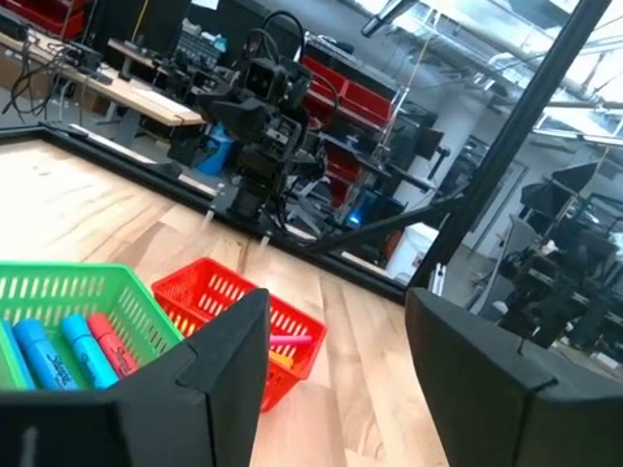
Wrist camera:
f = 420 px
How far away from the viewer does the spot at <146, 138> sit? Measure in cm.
Roughly 276.3 centimeters.
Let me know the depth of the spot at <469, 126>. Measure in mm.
Roughly 4536 millimeters.
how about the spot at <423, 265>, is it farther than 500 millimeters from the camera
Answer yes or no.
Yes.
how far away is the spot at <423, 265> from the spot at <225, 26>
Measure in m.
Roughly 4.318 meters.
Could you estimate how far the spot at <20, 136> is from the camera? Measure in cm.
Roughly 64.2 centimeters.
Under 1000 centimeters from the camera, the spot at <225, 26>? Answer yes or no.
Yes.
